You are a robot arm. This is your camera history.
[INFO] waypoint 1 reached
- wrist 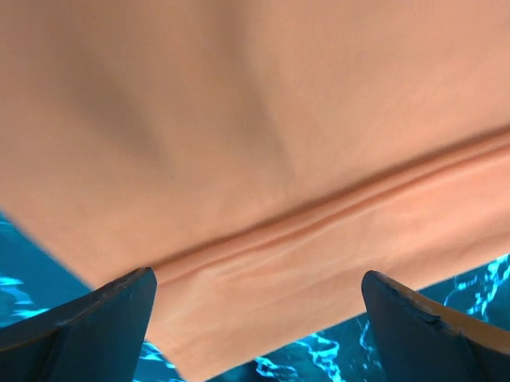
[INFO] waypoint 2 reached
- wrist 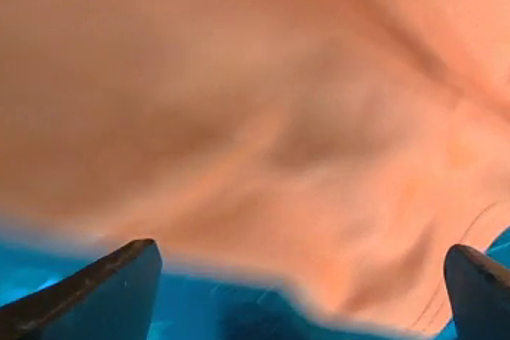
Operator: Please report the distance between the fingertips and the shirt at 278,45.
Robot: 5.5 cm.
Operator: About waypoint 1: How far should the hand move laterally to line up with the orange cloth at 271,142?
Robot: Right by 0.6 cm.
